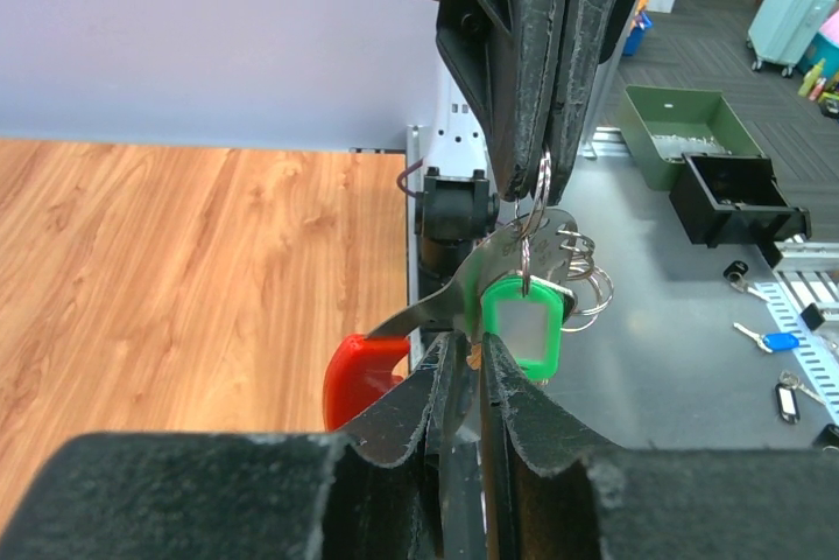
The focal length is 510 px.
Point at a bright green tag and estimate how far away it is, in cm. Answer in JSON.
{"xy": [522, 320], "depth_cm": 13.4}
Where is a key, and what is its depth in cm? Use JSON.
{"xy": [790, 379], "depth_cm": 57.9}
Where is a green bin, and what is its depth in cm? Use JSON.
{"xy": [677, 121], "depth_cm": 91.3}
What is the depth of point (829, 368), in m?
0.602
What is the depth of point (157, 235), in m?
0.615
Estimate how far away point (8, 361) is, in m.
0.488
